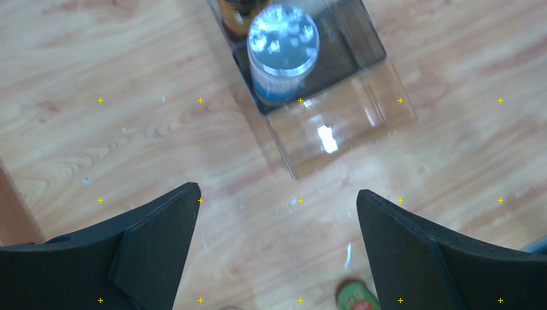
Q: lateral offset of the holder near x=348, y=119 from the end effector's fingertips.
Right by 9.4 centimetres
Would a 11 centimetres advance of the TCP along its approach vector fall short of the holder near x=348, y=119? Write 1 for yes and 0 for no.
1
